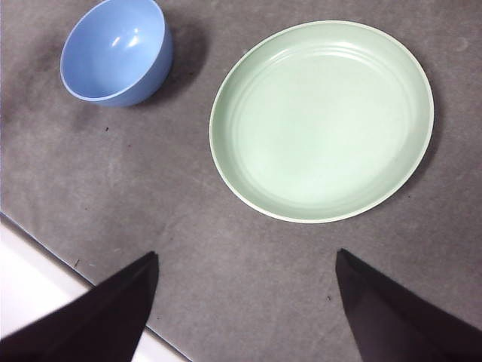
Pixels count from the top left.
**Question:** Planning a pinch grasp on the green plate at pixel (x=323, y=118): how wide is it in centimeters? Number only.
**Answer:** 20

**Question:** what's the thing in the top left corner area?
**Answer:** It's a blue bowl or cup with a rounded shape.

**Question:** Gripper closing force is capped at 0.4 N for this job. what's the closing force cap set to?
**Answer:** The closing force cap is 0.4 N.

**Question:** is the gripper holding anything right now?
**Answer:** No, the gripper fingers at the bottom look empty and aren't touching anything.

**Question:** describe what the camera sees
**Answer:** A pale green plate and a blue bowl sit on a dark grey-brown surface, with a white area at the lower left and dark blurry gripper fingers along the bottom edge.

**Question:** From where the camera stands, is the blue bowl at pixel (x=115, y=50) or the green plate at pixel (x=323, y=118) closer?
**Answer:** green plate

